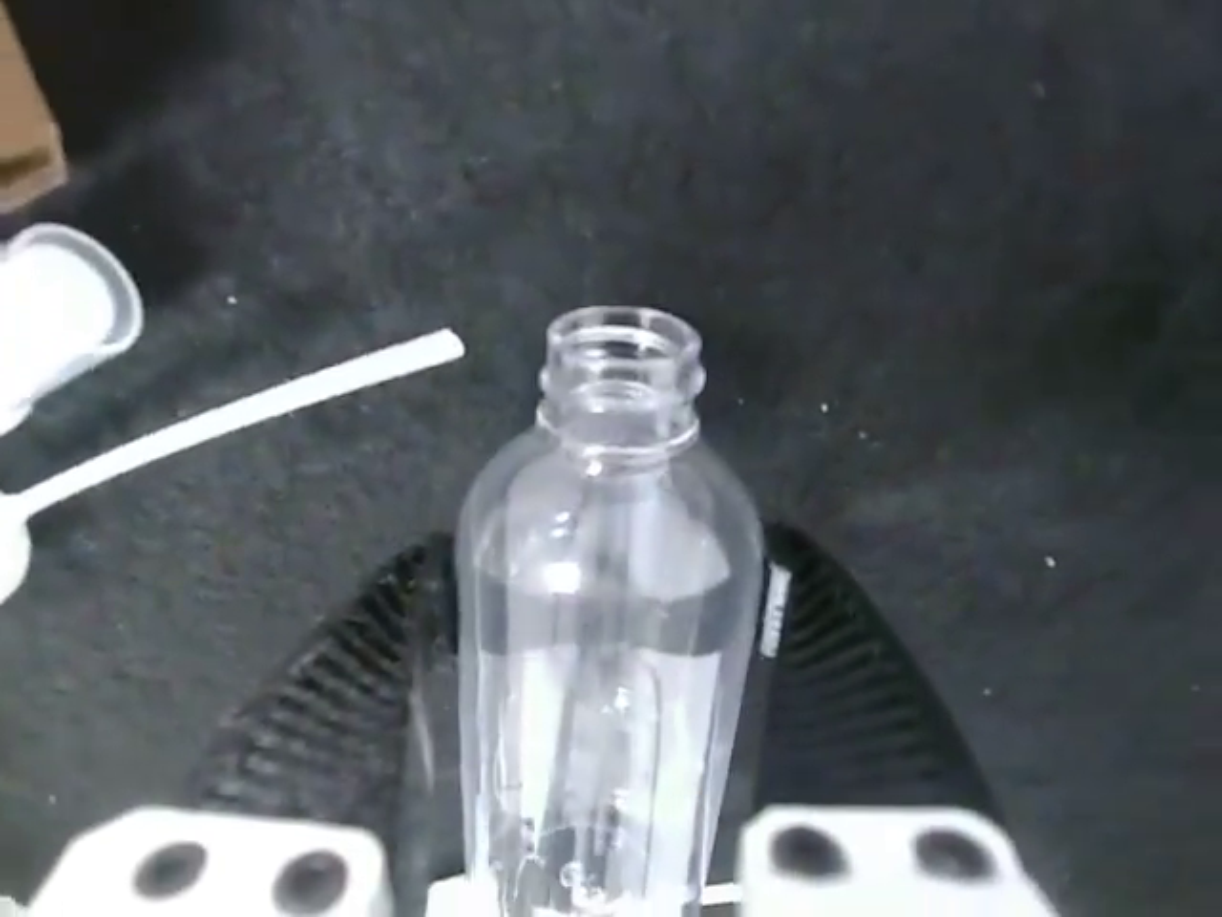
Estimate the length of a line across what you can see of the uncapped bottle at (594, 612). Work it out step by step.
Physical size ≈ 4.2 cm
Edge pixels: (457, 612), (760, 612)
Size in the image = 760 − 457 = 303 px
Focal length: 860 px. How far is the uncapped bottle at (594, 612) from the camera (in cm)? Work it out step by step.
Distance = focal length × physical size / size in the image = 860 × 4.2 / 303 = 11.9 cm
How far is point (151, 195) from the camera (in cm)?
11.9
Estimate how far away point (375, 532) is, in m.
0.145
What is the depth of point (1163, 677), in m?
0.151
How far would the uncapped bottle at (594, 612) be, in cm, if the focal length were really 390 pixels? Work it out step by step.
Distance = focal length × physical size / size in the image = 390 × 4.2 / 303 = 5.4 cm
